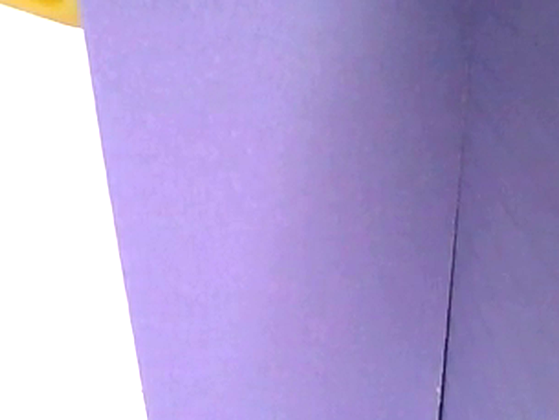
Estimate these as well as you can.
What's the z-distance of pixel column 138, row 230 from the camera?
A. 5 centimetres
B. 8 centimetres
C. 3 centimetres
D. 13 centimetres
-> B.
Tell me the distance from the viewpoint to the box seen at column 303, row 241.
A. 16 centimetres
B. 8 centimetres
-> B.
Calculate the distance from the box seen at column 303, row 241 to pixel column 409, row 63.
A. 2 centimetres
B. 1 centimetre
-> A.
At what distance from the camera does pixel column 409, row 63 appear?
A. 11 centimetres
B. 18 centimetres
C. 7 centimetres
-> C.
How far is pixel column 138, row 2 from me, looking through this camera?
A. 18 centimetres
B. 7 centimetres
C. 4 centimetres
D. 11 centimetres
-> B.
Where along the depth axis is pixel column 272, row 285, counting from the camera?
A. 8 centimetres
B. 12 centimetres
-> A.
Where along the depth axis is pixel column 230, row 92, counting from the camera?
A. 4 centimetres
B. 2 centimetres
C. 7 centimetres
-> C.
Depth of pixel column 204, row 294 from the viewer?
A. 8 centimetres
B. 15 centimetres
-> A.
